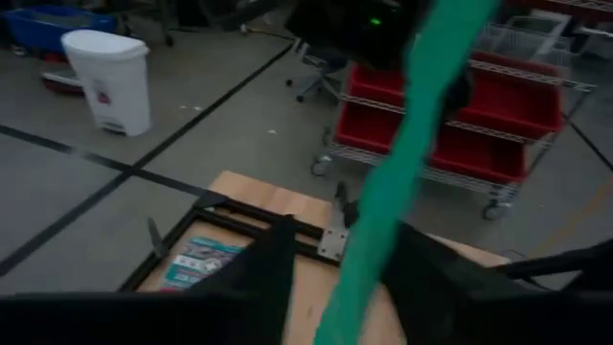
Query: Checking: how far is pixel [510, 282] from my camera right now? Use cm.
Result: roughly 6 centimeters
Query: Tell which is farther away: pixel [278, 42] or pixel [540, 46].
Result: pixel [278, 42]
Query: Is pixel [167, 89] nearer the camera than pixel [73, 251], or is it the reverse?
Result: pixel [73, 251]
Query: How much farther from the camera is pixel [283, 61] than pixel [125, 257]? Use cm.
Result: roughly 242 centimeters
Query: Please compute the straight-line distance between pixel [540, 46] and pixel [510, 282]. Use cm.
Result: roughly 224 centimeters
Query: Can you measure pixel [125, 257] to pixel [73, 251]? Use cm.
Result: roughly 24 centimeters
